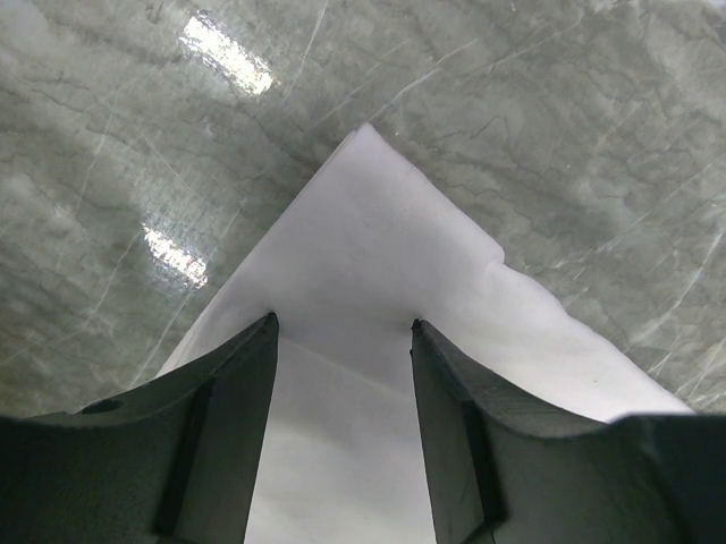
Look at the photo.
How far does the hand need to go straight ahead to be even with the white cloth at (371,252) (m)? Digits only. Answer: 0.020
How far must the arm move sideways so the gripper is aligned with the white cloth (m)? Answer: 0.009 to the right
